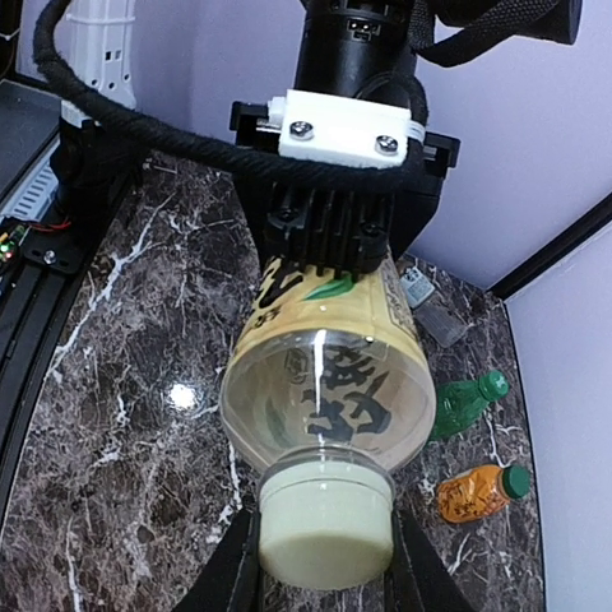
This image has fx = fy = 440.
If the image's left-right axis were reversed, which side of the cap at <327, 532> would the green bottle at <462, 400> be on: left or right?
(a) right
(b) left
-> (b) left
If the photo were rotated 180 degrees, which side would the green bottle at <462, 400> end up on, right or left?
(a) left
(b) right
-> (a) left
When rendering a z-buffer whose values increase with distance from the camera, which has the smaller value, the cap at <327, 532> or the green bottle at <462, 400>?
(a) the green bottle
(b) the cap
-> (b) the cap
